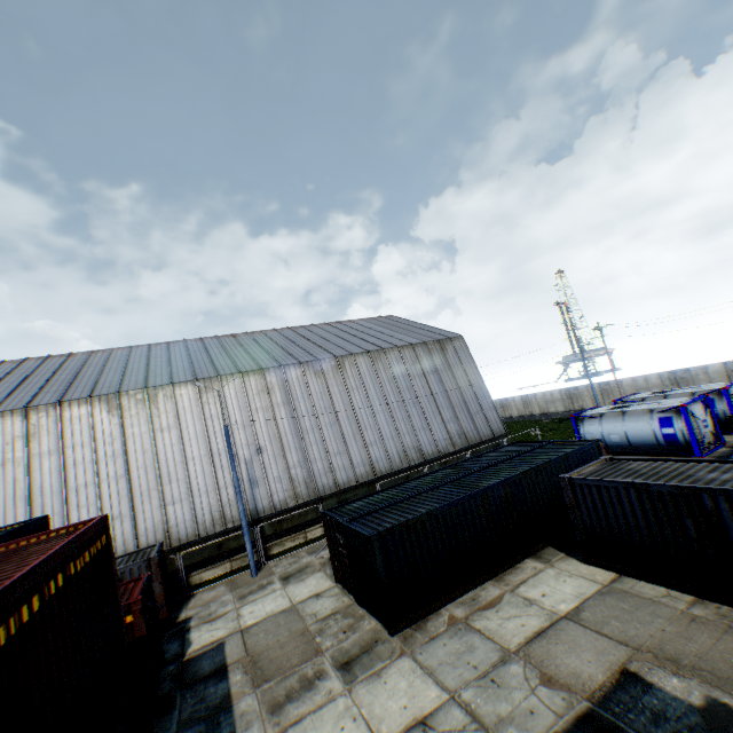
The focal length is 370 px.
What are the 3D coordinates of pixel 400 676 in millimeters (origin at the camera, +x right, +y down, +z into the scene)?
(877, 8044, 9516)

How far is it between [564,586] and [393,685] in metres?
6.13

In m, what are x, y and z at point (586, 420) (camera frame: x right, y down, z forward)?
(15.39, 3.80, 25.58)

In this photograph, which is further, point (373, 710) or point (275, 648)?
point (275, 648)

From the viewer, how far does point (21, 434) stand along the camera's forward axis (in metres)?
19.9

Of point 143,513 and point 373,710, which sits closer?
point 373,710

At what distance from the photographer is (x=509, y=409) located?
53250 mm

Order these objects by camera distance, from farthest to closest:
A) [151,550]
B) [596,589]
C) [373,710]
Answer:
[151,550]
[596,589]
[373,710]

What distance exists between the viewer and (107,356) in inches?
1181

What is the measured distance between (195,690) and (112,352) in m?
28.4

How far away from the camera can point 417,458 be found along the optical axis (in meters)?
27.6

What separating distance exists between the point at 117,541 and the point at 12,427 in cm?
847

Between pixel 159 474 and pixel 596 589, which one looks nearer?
pixel 596 589

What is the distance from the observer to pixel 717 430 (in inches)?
839

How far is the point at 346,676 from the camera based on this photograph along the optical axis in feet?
32.8

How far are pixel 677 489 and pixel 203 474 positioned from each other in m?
22.2

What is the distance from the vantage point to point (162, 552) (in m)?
16.9

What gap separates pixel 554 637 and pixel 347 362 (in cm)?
2176

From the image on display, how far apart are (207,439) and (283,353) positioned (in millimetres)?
9533

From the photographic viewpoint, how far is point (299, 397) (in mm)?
26359

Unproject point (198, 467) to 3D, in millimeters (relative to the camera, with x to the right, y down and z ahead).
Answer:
(-10179, 6149, 22234)

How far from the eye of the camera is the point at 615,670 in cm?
814

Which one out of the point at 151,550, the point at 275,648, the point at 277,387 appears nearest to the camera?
the point at 275,648
